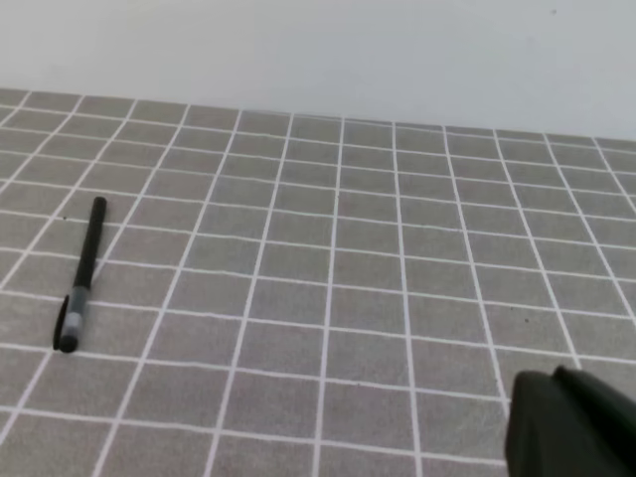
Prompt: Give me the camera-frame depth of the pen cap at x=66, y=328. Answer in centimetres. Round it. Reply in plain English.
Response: The pen cap at x=66, y=328 has a depth from the camera of 32 cm.

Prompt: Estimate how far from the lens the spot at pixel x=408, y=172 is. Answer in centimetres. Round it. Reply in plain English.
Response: The spot at pixel x=408, y=172 appears at a camera distance of 51 cm.

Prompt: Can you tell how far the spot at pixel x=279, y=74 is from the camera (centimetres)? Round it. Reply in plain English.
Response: The distance between the lens and the spot at pixel x=279, y=74 is 55 cm.

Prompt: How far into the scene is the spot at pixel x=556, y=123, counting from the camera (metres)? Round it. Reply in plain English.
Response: Relative to the camera, the spot at pixel x=556, y=123 sits at a depth of 0.58 m.

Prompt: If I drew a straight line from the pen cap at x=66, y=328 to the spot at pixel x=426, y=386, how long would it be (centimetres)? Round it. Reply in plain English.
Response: The distance of the pen cap at x=66, y=328 from the spot at pixel x=426, y=386 is about 20 cm.

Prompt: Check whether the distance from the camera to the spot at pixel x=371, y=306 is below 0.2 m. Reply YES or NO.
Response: NO

